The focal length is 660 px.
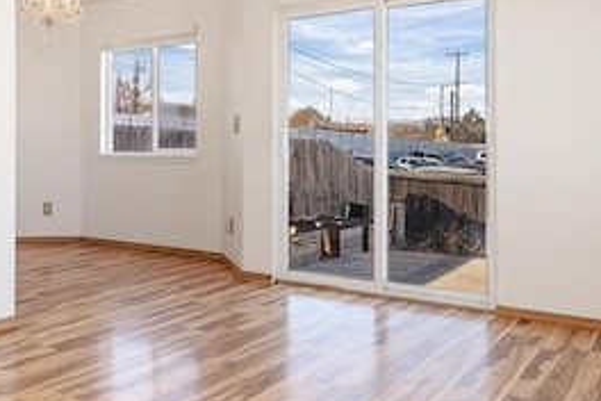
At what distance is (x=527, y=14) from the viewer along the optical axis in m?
4.28

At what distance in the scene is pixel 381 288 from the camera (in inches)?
194

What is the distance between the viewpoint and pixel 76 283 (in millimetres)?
4956

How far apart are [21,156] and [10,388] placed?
4.57m

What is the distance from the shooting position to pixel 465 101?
4.63 m

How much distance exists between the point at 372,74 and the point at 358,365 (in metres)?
2.35

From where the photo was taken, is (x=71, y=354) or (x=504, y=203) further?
(x=504, y=203)

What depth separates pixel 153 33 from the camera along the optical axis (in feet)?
21.3

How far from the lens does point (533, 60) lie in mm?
4293

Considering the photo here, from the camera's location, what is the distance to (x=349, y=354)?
351 centimetres

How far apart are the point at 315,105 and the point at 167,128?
6.81 feet

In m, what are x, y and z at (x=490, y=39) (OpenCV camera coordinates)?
(1.18, -1.04, 4.46)

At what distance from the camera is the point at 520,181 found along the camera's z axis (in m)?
4.38

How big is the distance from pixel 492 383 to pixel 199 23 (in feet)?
14.3

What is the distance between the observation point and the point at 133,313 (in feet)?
13.6

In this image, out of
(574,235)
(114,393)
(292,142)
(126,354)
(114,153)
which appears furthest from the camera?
(114,153)

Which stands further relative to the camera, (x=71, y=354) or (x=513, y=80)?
(x=513, y=80)

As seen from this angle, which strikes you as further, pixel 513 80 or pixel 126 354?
pixel 513 80

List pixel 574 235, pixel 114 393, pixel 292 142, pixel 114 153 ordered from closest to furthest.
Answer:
pixel 114 393, pixel 574 235, pixel 292 142, pixel 114 153

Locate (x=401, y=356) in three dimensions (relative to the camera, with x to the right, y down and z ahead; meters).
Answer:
(0.47, 0.76, 3.51)

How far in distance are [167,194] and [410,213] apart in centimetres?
265

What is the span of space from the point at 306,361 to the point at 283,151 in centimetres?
224

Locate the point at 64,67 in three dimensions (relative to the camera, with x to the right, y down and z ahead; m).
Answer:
(-2.60, -1.47, 6.89)
